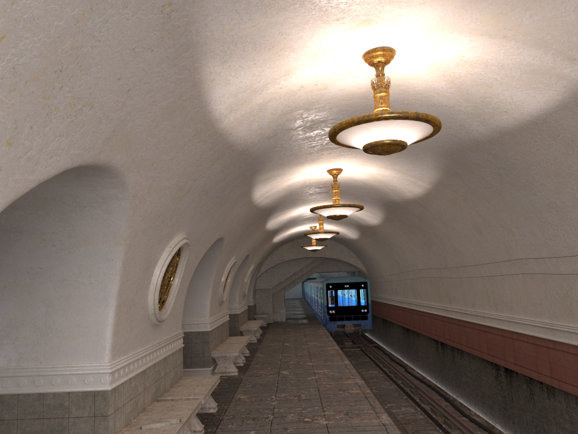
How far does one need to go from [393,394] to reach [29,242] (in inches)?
440

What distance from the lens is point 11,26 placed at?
210 centimetres

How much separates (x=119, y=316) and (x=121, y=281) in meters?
0.40

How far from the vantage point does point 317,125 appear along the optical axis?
650 centimetres

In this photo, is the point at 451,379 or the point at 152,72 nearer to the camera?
the point at 152,72

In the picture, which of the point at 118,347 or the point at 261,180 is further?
the point at 261,180

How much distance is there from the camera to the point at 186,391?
22.8 ft

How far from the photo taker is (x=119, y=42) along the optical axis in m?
2.77

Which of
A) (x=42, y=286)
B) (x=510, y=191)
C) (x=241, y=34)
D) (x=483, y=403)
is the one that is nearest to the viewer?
(x=241, y=34)

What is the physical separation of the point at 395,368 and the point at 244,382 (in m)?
7.05

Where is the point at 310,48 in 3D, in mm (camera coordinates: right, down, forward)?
(181, -1433, 4270)

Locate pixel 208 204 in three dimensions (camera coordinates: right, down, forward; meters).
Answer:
(-1.13, -0.17, 6.99)

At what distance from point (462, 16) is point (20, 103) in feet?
10.6

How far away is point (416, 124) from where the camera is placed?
166 inches

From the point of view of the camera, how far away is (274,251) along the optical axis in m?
23.6

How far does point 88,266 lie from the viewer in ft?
16.0

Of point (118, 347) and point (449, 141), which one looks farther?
point (449, 141)

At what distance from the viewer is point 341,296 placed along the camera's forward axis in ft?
75.2

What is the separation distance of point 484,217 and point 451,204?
0.85 meters

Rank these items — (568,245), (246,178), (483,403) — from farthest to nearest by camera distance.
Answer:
(483,403) > (246,178) > (568,245)

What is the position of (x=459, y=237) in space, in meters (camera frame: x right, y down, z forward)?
(3.35, 0.41, 9.86)

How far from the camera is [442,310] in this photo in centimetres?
1252

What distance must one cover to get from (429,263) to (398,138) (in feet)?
29.8
